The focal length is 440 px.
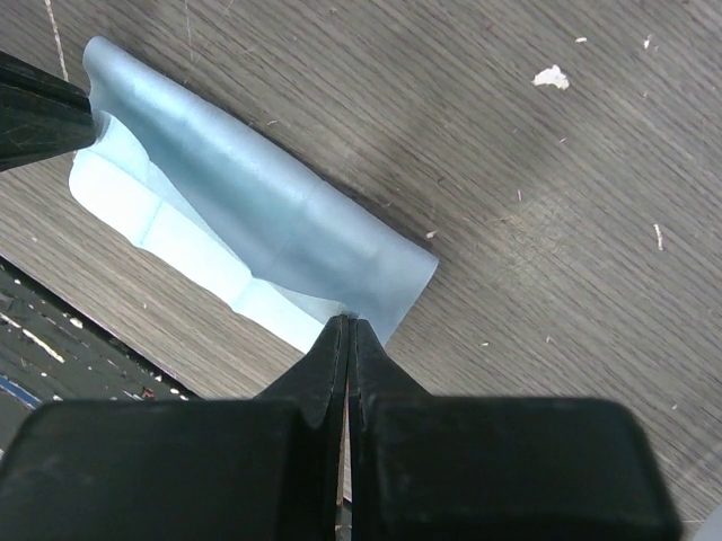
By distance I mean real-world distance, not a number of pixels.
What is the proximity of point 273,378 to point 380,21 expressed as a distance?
0.476 feet

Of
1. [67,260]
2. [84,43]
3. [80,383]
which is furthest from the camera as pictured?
[80,383]

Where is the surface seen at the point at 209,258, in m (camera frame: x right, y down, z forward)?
(-0.059, -0.007, 0.179)

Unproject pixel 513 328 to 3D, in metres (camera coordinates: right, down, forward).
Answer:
(0.061, 0.020, 0.169)

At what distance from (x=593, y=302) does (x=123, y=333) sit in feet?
0.650

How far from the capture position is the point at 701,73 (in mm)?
131

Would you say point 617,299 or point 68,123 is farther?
point 617,299

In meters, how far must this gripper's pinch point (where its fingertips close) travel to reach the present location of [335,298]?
0.019

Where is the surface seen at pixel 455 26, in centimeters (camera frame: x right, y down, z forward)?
(3.1, -7.8, 13.8)

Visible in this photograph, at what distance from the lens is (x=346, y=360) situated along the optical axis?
105 mm

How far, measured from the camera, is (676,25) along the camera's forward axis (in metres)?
0.128

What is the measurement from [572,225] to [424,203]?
5.1cm

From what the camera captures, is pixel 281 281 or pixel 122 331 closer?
pixel 281 281

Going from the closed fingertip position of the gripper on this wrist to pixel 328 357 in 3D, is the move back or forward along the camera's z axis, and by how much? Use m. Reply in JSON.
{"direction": "back", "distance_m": 0.046}

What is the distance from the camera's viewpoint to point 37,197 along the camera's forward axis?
0.184 metres

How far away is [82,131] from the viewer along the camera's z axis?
0.143 meters

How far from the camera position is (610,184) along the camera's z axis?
14.6 cm

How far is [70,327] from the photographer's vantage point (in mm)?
205

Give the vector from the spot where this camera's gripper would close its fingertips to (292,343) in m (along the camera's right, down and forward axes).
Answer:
(-0.024, 0.010, 0.036)

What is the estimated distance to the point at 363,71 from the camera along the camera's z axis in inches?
5.77

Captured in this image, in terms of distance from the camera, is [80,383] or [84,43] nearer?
[84,43]

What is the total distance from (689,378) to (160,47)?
22.8 cm

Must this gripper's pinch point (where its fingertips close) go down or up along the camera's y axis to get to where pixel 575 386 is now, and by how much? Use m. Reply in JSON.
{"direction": "down", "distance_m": 0.026}

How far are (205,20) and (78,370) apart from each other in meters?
0.170

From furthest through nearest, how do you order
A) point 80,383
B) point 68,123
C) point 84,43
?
point 80,383, point 84,43, point 68,123

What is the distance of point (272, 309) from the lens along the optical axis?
181 millimetres
